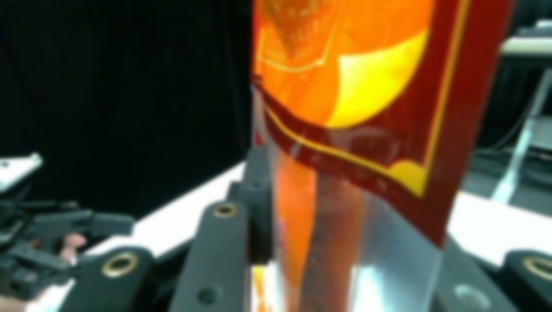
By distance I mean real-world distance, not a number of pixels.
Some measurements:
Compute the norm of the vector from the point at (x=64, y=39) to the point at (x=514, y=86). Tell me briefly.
About 2064 mm apart.
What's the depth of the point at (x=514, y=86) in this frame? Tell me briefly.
Close to 1525 mm.
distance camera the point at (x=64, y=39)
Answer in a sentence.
I'd say 879 mm.
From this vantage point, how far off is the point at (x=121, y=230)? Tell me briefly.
Roughly 312 mm from the viewpoint.
